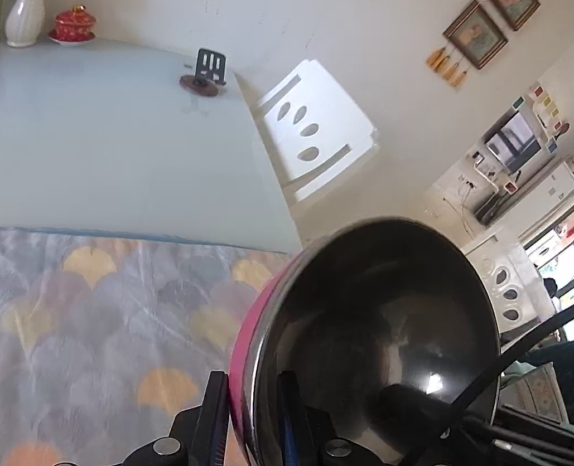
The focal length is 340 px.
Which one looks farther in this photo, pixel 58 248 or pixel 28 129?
pixel 28 129

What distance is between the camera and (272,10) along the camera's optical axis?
0.772 metres

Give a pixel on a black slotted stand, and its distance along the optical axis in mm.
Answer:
(211,69), 677 mm

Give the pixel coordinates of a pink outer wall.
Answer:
(247, 341)

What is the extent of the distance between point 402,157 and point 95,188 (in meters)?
1.241

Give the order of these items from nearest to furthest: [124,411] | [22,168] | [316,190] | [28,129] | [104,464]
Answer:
[104,464]
[124,411]
[22,168]
[28,129]
[316,190]

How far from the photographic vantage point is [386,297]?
0.506 feet

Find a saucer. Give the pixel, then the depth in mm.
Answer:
(73, 38), 571 mm

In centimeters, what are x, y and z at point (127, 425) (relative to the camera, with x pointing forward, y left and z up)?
(23.2, 13.4, -15.9)

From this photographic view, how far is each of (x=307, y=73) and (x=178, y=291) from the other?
638 mm

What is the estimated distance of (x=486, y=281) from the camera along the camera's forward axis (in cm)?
94.2

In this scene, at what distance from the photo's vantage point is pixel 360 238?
137 mm

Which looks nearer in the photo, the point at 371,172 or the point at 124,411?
the point at 124,411

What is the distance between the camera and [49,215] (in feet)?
1.047

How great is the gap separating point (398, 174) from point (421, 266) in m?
1.390

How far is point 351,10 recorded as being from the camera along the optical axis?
0.814m

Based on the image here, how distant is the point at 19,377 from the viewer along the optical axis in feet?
0.664

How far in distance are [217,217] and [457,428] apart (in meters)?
0.404

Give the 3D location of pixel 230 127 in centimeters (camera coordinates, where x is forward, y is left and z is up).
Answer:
(65.6, 10.8, 21.2)

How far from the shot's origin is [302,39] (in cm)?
86.5

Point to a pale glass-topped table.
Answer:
[60,145]
